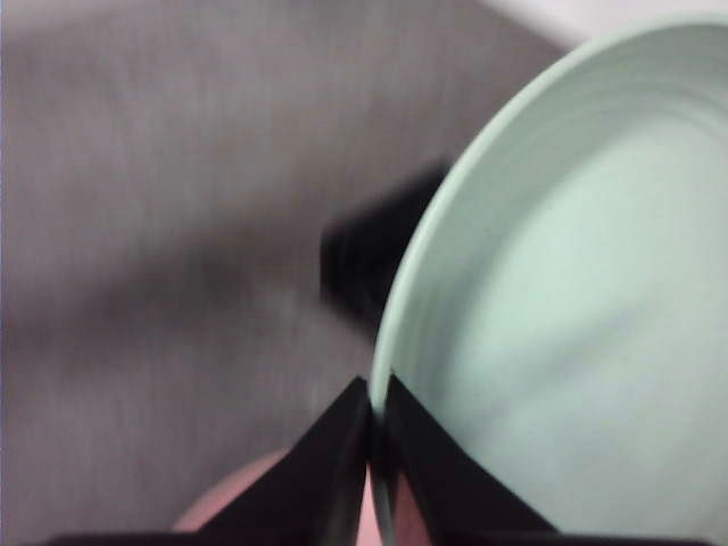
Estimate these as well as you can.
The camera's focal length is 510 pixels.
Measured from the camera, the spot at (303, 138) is 49.6 cm away.
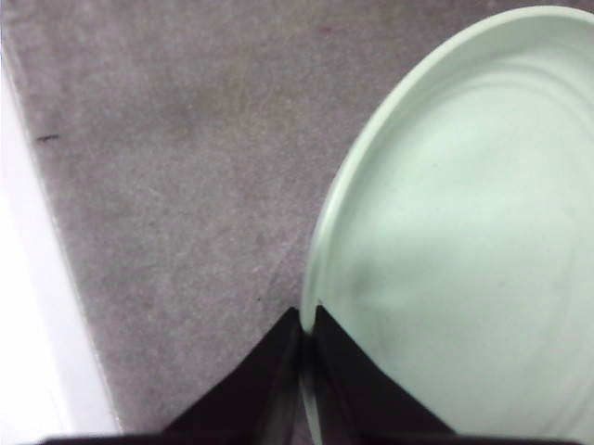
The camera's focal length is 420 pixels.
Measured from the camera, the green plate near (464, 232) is 15.0 cm away.
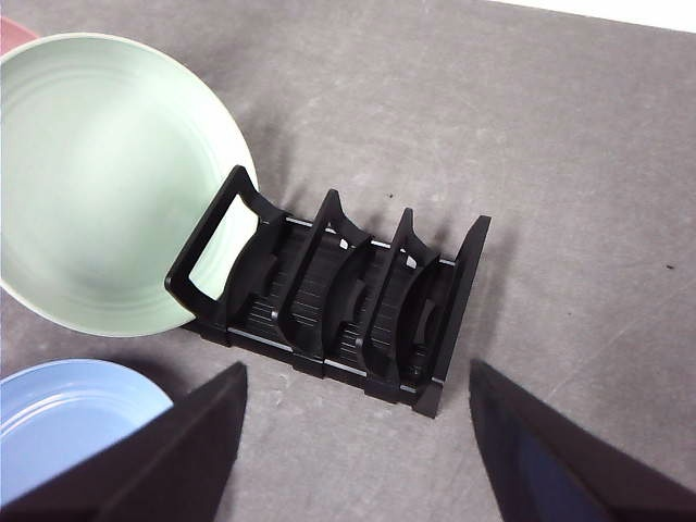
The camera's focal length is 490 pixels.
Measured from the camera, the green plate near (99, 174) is 34.0 cm away.
